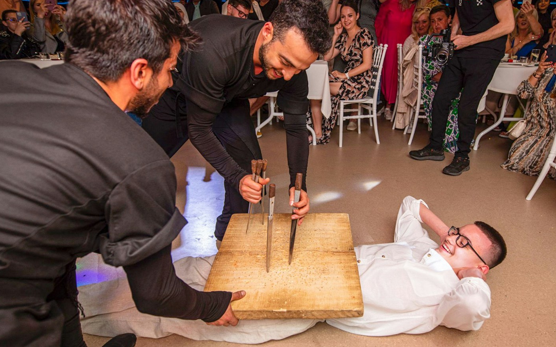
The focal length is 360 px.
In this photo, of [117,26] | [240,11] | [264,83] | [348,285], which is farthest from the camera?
[240,11]

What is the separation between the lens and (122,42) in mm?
685

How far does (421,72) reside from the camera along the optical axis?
10.7 feet

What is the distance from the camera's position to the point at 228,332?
128 centimetres

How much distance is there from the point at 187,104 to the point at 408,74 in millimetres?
2879

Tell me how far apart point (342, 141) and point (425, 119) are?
51.5 inches

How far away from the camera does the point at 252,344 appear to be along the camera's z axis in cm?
129

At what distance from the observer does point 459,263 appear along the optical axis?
1451 millimetres

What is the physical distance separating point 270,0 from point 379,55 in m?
1.82

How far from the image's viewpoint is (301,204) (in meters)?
1.34

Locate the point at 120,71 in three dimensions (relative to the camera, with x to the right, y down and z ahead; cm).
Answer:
(-31, -20, 71)

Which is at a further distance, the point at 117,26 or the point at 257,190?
the point at 257,190

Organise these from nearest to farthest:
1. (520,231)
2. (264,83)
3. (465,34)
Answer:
(264,83)
(520,231)
(465,34)

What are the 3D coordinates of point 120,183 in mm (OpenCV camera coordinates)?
(-275, 18, 628)

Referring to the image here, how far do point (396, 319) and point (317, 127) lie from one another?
2.47 m

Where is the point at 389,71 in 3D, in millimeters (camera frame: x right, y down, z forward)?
(1249, -1139, 4111)

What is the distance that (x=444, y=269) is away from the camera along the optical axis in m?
1.40

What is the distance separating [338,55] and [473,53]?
1416mm

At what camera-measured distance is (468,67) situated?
267 centimetres

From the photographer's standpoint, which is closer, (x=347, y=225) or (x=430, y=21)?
(x=347, y=225)

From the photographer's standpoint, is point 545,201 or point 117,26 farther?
point 545,201

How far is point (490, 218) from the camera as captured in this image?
2.15 metres

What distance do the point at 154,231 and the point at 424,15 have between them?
375cm
